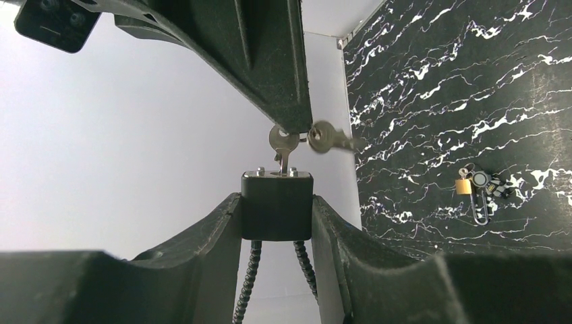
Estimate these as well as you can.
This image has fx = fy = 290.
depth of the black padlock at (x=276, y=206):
13.3 cm.
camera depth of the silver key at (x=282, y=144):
14.0 cm.
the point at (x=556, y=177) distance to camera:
39.2 cm.
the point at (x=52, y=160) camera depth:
64.1 cm.
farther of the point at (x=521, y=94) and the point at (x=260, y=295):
The point at (x=260, y=295).
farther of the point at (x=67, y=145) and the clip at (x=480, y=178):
The point at (x=67, y=145).
